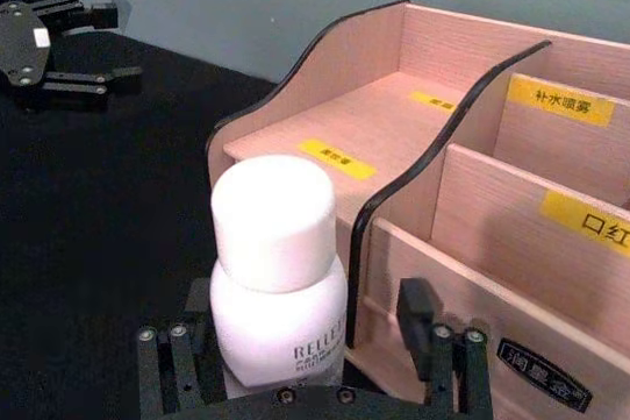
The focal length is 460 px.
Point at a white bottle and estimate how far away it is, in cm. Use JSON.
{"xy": [279, 286], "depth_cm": 12.6}
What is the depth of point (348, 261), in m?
0.220
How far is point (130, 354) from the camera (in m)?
0.248
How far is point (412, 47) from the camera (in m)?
0.349
